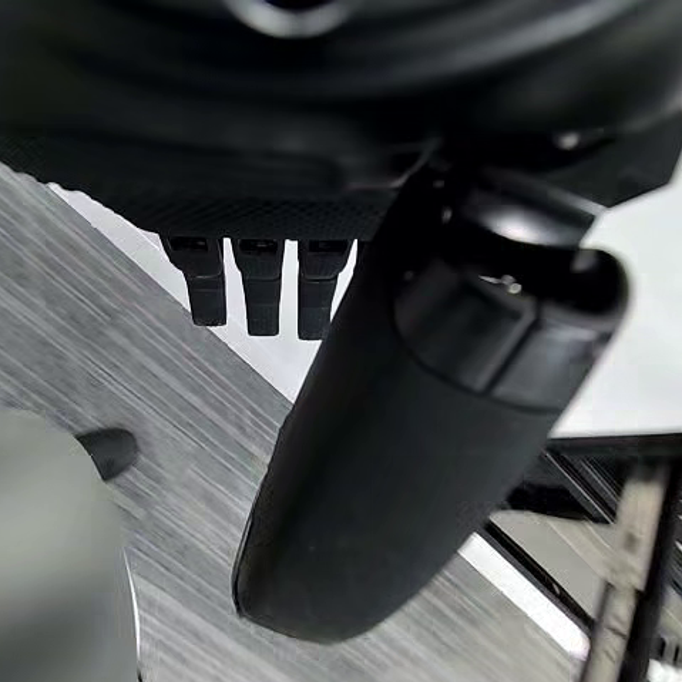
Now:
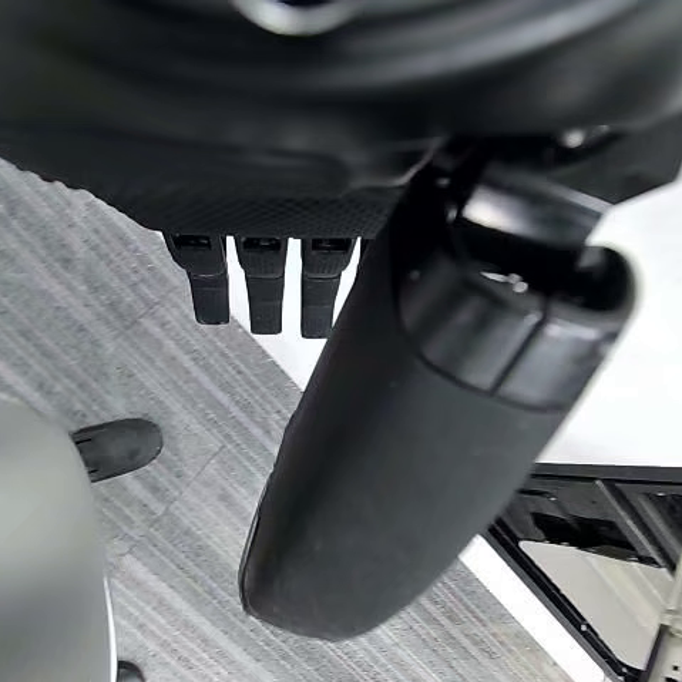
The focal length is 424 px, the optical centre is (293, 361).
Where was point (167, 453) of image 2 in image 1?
[144, 459]
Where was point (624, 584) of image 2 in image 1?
[582, 544]
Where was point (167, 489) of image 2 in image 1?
[147, 493]
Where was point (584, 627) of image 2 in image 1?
[558, 589]
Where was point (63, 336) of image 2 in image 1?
[27, 353]
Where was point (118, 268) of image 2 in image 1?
[74, 279]
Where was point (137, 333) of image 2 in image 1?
[102, 343]
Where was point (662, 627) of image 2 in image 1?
[607, 584]
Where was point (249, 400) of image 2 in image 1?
[221, 400]
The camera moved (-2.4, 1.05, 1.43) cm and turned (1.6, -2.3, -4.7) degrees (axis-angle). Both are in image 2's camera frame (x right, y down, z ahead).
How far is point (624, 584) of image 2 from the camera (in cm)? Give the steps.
Match in image 1: (582, 544)
Lens distortion: small
With the camera's turn undone = (582, 544) rotated by (-1.6, 2.3, 4.7) degrees = (594, 589)
Shift in x = 594 − 624 = -30 px
Pixels from centre = 594 − 293 = 301 px
Depth = (focal length × move right − pixels from centre × move ahead) ÷ shift = (424 × (-2.4) − 301 × 1.43) ÷ (-30) = (-1017.6 − 430.43) ÷ (-30) = -1448.03 ÷ (-30) = 48.3 cm
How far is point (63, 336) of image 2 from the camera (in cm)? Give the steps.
Match in image 1: (27, 353)
Lens distortion: small
With the camera's turn undone = (27, 353) rotated by (-1.6, 2.3, 4.7) degrees = (51, 344)
Shift in x = 51 − 63 = -12 px
Pixels from centre = 51 − 293 = -242 px
Depth = (focal length × move right − pixels from centre × move ahead) ÷ shift = (424 × (-2.4) − (-242) × 1.43) ÷ (-12) = (-1017.6 − (-346.06)) ÷ (-12) = -671.54 ÷ (-12) = 56.0 cm
